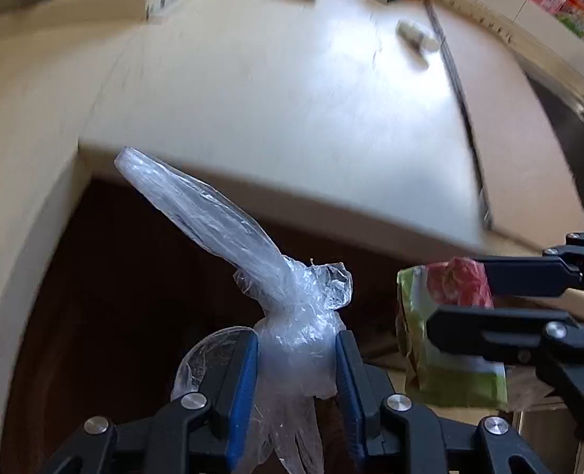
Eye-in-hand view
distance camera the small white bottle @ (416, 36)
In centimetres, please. The small white bottle @ (416, 36) sits about 31.8 centimetres away.
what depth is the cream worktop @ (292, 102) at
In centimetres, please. Maybe 23.0 centimetres.
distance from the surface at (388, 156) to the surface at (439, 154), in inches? approx 2.0 inches
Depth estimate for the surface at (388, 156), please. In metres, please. It's 0.222 metres away.
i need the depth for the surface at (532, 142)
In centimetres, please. I'd say 27.2 centimetres.
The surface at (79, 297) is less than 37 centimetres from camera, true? yep
